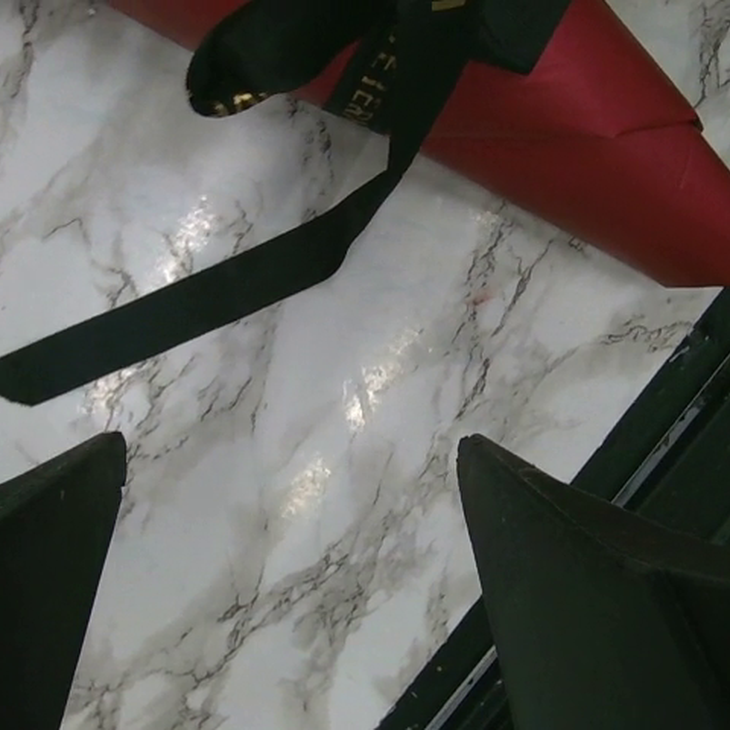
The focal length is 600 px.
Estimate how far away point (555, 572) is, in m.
0.09
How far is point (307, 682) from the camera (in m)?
0.30
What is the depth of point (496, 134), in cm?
19.6
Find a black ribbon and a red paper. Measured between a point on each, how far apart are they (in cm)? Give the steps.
Black ribbon: at (268, 57), depth ≈ 15.2 cm
Red paper: at (592, 143), depth ≈ 19.1 cm
Gap across the image ≈ 10.2 cm
Depth gap = 19.1 - 15.2 = 3.9 cm
Distance = sqrt(gap across the image^2 + depth gap^2) = sqrt(10.2^2 + 3.9^2) = 10.9 cm
